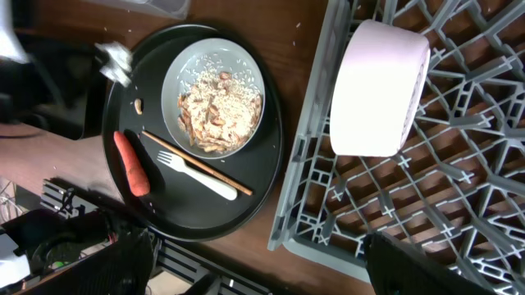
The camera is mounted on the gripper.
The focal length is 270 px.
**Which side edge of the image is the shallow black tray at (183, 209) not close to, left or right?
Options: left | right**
right

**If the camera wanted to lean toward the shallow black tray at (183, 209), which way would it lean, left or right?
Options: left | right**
left

